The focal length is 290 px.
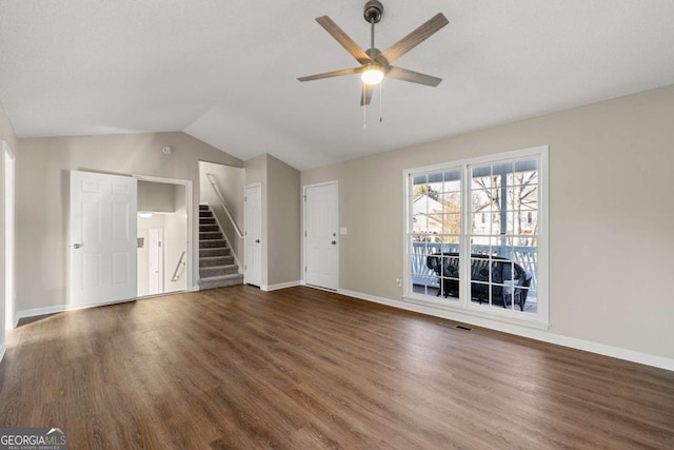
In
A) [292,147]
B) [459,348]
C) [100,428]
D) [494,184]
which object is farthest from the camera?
[292,147]

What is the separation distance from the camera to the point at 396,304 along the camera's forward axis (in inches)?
183

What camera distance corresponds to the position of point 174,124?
4.94 meters

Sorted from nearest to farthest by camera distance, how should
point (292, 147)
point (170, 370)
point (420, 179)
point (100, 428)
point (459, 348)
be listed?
point (100, 428)
point (170, 370)
point (459, 348)
point (420, 179)
point (292, 147)

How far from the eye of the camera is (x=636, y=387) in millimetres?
2336

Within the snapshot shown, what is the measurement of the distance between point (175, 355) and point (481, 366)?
115 inches

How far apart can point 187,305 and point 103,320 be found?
107cm

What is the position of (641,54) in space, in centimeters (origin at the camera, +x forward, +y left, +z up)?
(235, -244, 137)

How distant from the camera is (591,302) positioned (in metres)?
3.00

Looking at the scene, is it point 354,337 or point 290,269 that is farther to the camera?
point 290,269

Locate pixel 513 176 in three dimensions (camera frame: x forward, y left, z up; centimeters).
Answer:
(357, -215, 59)

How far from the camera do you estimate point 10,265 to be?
3.61 metres

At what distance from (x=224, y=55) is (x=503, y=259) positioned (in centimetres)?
391

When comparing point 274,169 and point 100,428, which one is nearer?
point 100,428

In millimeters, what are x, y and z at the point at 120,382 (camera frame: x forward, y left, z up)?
(2408, 1779, -1290)

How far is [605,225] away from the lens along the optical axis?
293 cm

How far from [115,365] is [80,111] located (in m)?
2.91

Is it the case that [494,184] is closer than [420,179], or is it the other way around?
[494,184]

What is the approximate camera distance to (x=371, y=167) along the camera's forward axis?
16.4ft

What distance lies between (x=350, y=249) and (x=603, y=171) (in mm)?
3580

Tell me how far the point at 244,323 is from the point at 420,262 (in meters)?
2.67

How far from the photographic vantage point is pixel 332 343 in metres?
3.23

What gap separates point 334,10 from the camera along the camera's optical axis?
2430mm
